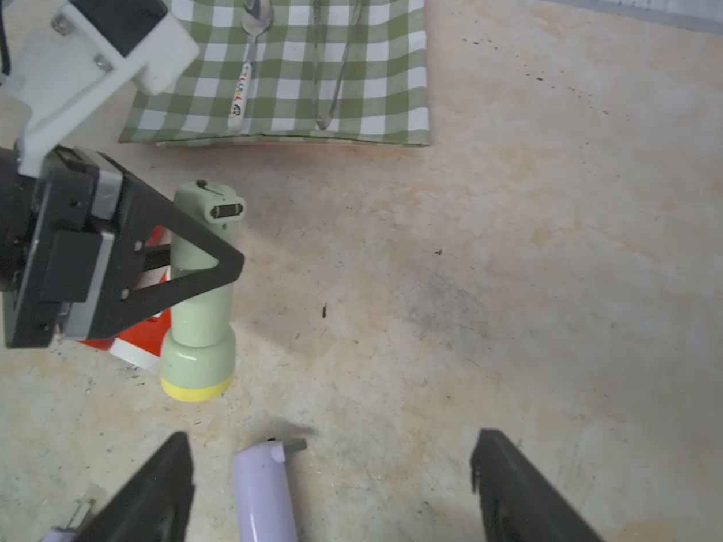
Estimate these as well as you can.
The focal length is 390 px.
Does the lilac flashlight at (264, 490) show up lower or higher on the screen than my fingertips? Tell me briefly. The lilac flashlight at (264, 490) is lower in the photo.
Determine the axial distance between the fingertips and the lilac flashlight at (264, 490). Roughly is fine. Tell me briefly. Something like 4 inches.
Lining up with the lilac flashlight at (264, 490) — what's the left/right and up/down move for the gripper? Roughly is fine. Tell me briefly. Move 2 inches to the left and 7 inches down.
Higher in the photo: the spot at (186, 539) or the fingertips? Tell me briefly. The fingertips are higher in the photo.
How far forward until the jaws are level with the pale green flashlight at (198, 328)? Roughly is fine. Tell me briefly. Close to 4 inches.
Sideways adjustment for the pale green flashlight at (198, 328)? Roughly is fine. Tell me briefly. About 3 inches to the left, I think.
